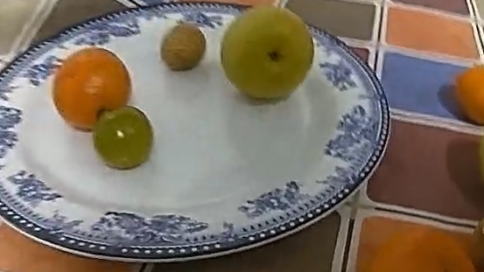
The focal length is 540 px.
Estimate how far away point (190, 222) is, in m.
0.212
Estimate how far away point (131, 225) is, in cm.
21.1
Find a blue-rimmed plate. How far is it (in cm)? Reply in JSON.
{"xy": [161, 220], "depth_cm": 21.4}
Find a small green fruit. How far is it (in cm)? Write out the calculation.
Position in the image: (123, 137)
Endpoints: (94, 150), (153, 128)
Span in pixels = sqrt((153 - 94)**2 + (150 - 128)**2) = 63 px
Real span ~ 2.8 cm
Distance = focal length * real span / span in pixels = 540 * 2.8 / 63 = 24.0 cm
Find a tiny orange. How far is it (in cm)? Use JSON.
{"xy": [482, 94], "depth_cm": 26.3}
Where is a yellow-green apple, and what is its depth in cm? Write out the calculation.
Position in the image: (268, 52)
Endpoints: (233, 85), (300, 18)
Span in pixels = sqrt((300 - 233)**2 + (85 - 18)**2) = 95 px
Real span ~ 4.9 cm
Distance = focal length * real span / span in pixels = 540 * 4.9 / 95 = 27.9 cm
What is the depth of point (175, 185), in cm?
23.7
